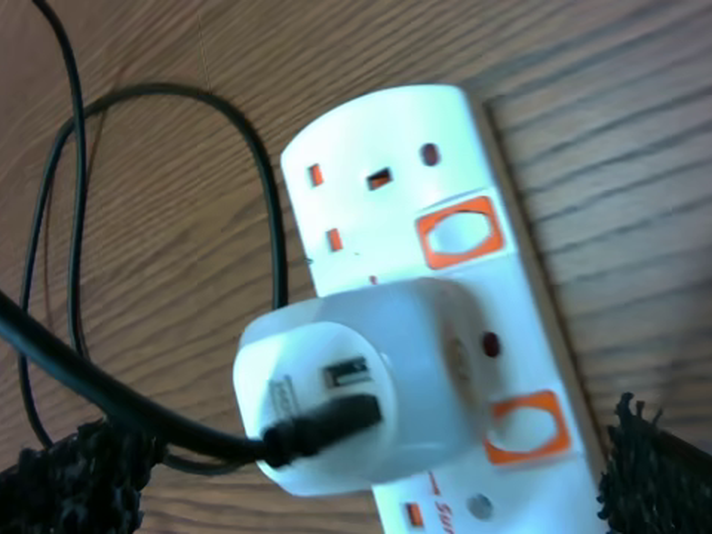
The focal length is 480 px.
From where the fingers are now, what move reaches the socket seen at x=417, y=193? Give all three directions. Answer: right 0.010 metres, up 0.033 metres, forward 0.061 metres
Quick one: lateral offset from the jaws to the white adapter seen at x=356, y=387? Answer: left 0.006 metres
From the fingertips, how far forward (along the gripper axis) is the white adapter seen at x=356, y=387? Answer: roughly 0.016 metres
